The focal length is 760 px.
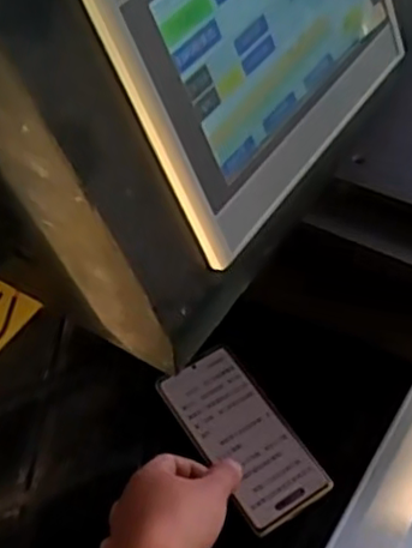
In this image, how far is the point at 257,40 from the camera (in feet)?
1.132

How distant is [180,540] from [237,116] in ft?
0.884

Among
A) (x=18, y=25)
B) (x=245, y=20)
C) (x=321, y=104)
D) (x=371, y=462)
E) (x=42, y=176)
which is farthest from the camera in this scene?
(x=371, y=462)

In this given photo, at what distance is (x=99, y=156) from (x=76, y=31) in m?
0.046

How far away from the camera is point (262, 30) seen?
0.346 metres

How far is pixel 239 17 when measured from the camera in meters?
0.333

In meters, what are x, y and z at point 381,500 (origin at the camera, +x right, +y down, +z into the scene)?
(0.150, 0.194, 0.643)

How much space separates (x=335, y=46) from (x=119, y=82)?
0.489 ft

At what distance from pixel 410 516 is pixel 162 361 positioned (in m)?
0.385

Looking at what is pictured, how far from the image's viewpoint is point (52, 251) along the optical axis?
340 mm

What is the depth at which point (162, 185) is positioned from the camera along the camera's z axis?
319 millimetres

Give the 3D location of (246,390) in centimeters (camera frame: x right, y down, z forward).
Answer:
(3.6, 10.1, 66.0)

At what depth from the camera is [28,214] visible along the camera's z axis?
32.6 centimetres

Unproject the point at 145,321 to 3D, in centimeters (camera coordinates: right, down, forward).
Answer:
(-2.6, 2.1, 33.3)

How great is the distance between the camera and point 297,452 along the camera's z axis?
2.044 feet

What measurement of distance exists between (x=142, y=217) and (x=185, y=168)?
0.091ft

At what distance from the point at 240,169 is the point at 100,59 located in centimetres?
8.7

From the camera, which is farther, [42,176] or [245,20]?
[245,20]

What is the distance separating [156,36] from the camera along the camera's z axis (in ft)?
0.968

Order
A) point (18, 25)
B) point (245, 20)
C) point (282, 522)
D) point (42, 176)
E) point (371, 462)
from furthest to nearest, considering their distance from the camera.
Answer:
point (371, 462) > point (282, 522) > point (245, 20) > point (42, 176) > point (18, 25)

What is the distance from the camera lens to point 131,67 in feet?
0.952

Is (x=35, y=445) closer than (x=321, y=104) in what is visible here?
No

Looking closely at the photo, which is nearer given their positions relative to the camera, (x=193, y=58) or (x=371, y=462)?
(x=193, y=58)
